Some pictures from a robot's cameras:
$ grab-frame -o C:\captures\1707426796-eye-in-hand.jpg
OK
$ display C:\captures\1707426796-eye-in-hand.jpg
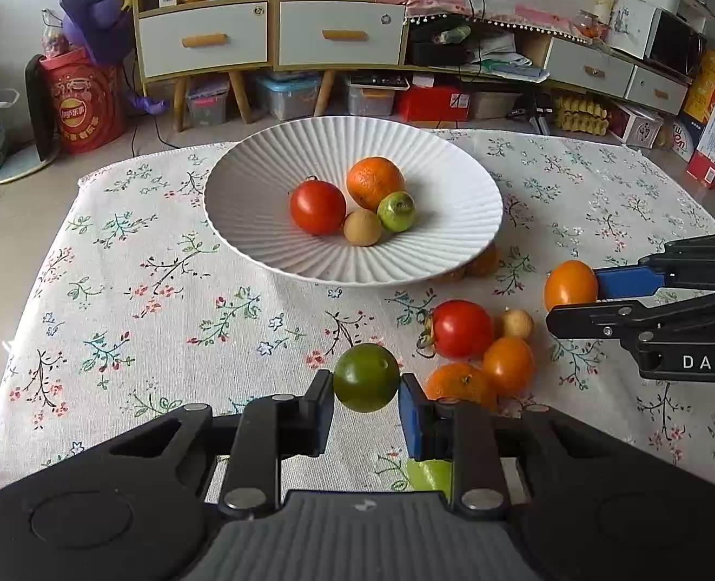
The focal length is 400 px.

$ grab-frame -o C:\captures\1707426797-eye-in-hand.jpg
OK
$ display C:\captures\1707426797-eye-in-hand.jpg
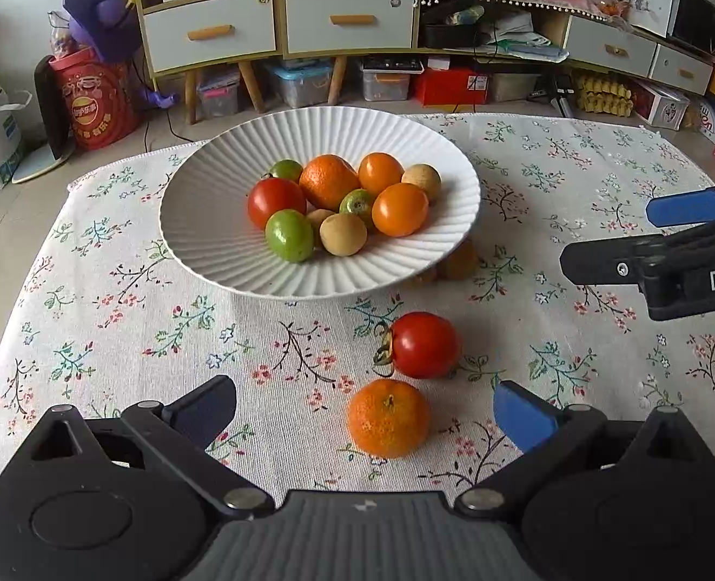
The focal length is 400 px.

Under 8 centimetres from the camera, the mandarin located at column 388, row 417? Nope
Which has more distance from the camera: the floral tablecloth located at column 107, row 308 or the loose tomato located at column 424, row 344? The more distant is the floral tablecloth.
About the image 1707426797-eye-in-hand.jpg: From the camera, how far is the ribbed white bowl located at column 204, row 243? 22.6 centimetres.
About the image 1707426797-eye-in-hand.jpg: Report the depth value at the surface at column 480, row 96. Its depth is about 115.7 centimetres.
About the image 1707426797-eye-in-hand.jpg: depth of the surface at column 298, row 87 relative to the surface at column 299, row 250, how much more Roughly 86.4 centimetres.
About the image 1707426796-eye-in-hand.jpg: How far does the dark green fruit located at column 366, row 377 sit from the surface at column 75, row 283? ~23.6 centimetres
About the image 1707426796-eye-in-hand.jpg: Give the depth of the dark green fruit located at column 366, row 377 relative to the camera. It's 14.2 centimetres away.
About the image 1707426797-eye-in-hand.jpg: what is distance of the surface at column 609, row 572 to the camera 3.7 centimetres from the camera.
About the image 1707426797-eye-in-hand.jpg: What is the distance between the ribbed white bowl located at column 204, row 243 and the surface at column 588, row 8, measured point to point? 143.4 centimetres
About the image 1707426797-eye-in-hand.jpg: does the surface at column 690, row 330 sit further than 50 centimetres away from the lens Nope
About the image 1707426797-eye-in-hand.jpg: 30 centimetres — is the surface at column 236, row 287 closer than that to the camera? Yep
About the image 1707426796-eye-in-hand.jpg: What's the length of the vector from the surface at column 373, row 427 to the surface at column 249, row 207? About 16.6 centimetres.
